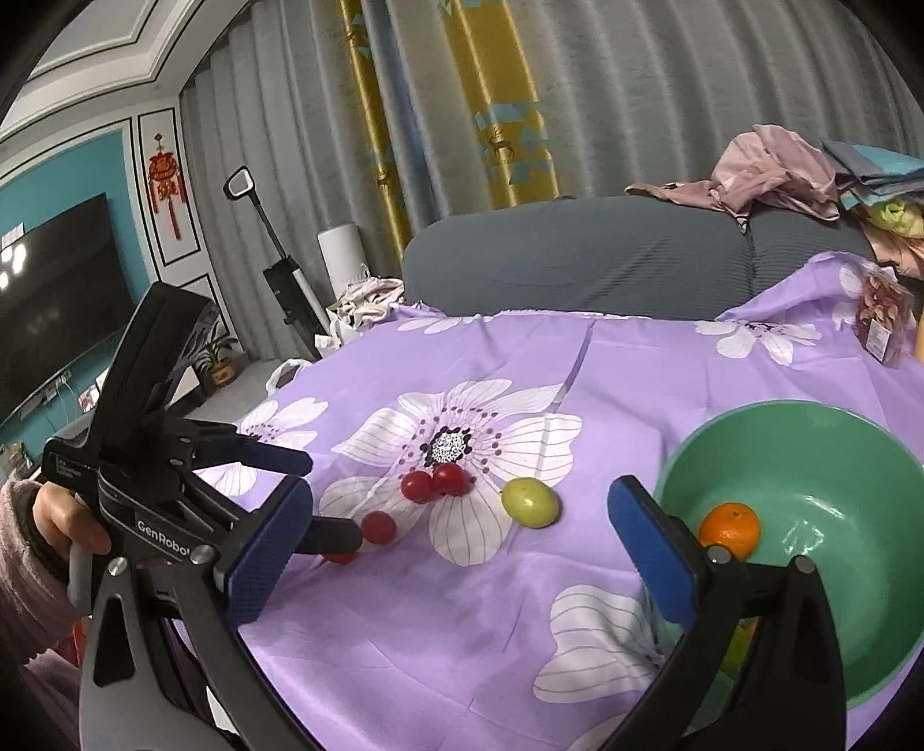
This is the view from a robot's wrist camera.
To grasp the green fruit at (527, 499), what opening width is needed? Roughly is fine. -> I'd put it at 3 cm.
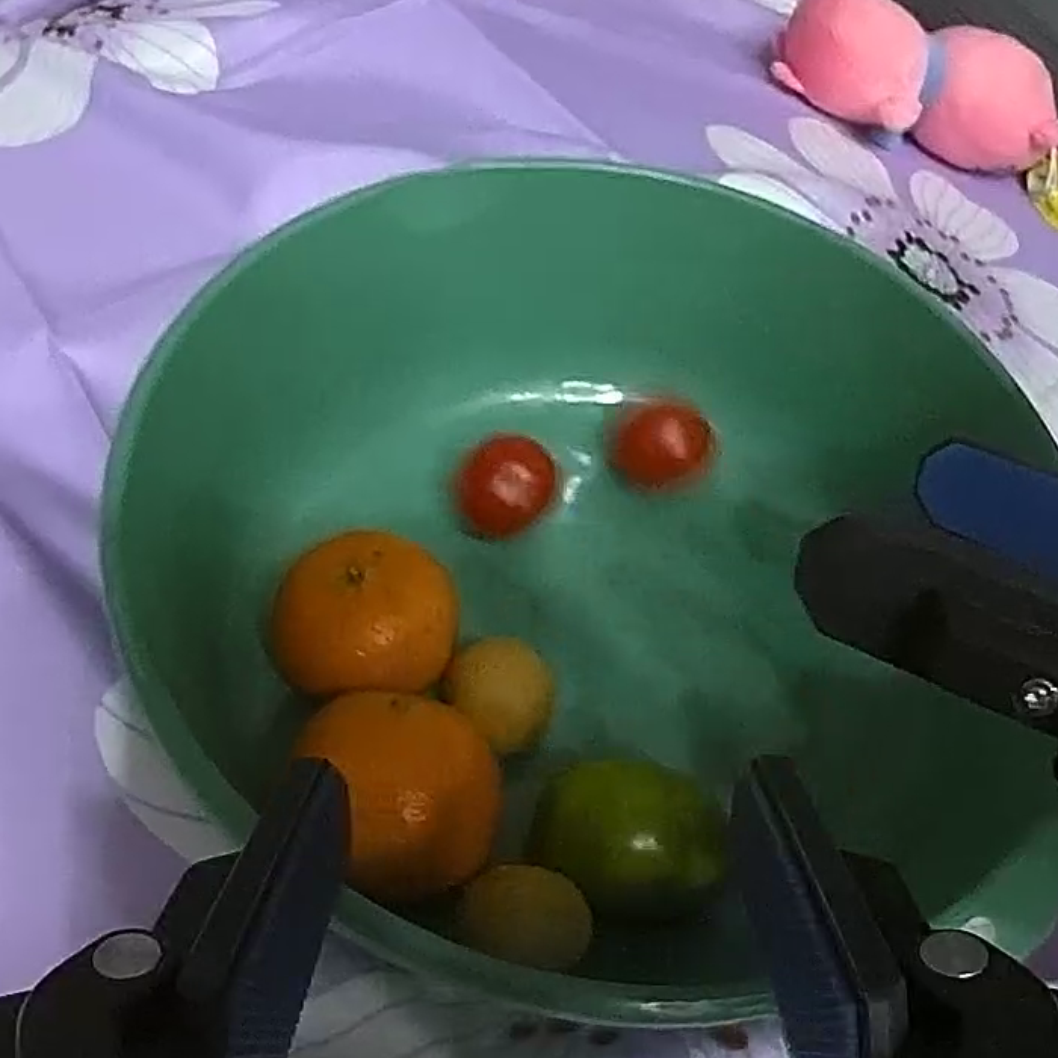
To grasp the red tomato at (508, 479), what opening width is needed? Roughly is fine. -> I'd put it at 3 cm.
